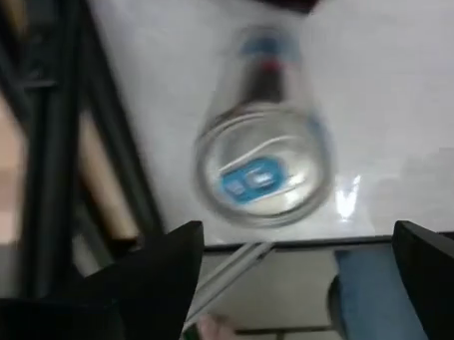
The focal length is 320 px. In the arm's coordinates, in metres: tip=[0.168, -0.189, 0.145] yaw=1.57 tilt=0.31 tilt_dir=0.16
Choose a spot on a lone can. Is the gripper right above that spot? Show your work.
Lone can: pixel (262, 173)
Spot straight below the gripper: (291, 206)
Offset right in the image ≈ -0.011 m
Offset up in the image ≈ 0.014 m
Image right, in the arm's axes = (cos(yaw), sin(yaw)) = (cos(1.57), sin(1.57)) = (0.001, 1.000)
Image up, in the arm's axes = (-sin(yaw), cos(yaw)) = (-1.000, 0.001)
Move = offset right × image right + offset up × image up = -0.011 × (0.001, 1.000) + 0.014 × (-1.000, 0.001) = (-0.014, -0.011) m
Goal = tip + move = (0.168, -0.189) + (-0.014, -0.011) = (0.154, -0.200) m
Length of the move = √((-0.014)² + (-0.011)²) = 0.018 m
Lined up (within 0.02 m)? 0.018 < 0.02, so yes
